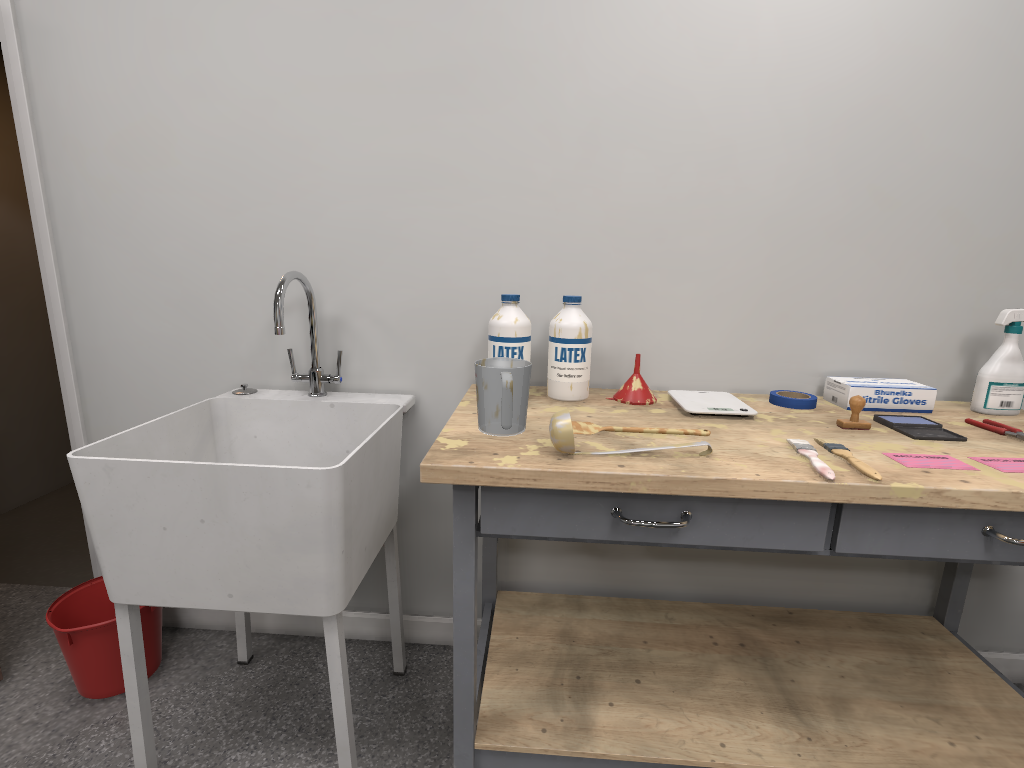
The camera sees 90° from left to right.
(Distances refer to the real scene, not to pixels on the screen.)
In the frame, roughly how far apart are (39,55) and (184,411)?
107.4 centimetres

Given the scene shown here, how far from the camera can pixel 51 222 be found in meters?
1.518

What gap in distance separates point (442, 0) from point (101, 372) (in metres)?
1.484

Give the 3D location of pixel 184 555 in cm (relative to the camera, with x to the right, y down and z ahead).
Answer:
(-66.7, 34.9, 105.0)

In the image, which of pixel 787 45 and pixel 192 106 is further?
pixel 192 106

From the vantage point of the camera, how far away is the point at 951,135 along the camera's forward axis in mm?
1316

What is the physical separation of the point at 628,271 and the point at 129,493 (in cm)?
127.6

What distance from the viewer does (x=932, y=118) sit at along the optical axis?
1310mm

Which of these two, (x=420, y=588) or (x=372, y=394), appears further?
(x=420, y=588)

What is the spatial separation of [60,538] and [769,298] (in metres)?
3.051

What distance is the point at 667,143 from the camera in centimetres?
136.3

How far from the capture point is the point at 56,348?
5.218ft

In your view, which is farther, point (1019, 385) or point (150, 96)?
point (150, 96)

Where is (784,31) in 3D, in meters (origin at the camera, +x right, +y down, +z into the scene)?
(0.682, -0.882, 1.290)

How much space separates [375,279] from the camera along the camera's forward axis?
149.2cm

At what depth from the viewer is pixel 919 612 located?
1.606 m

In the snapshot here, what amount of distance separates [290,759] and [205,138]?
1.674 metres

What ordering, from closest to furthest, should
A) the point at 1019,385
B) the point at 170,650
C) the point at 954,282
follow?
the point at 1019,385 → the point at 954,282 → the point at 170,650

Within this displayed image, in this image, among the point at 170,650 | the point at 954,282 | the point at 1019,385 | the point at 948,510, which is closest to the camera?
the point at 948,510

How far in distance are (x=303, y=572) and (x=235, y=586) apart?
0.507 feet

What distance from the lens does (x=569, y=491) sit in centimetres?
95.8

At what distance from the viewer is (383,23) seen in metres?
1.345

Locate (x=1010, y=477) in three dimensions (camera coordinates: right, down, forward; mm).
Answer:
(874, 164, 903)
